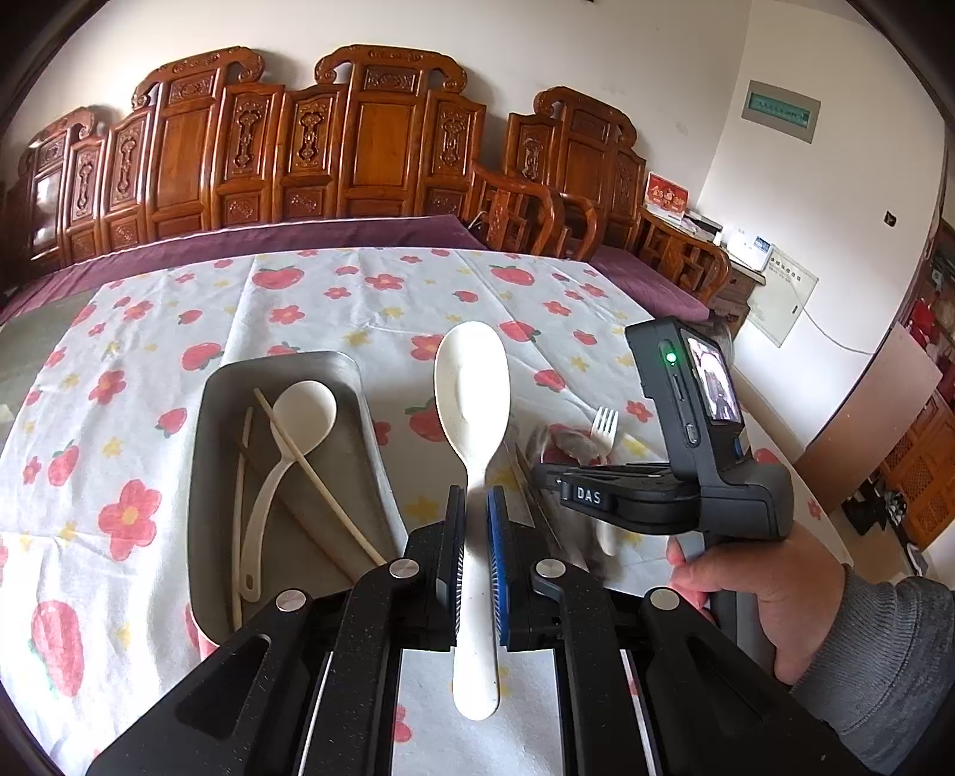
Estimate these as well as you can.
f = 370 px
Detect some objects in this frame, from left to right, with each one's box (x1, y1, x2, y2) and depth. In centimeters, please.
- purple seat cushion: [0, 215, 484, 324], 103.2 cm
- gray metal tray: [187, 351, 408, 644], 26.6 cm
- wooden armchair: [502, 87, 645, 260], 116.9 cm
- carved wooden sofa: [502, 87, 729, 319], 117.3 cm
- purple seat cushion: [590, 245, 710, 322], 101.2 cm

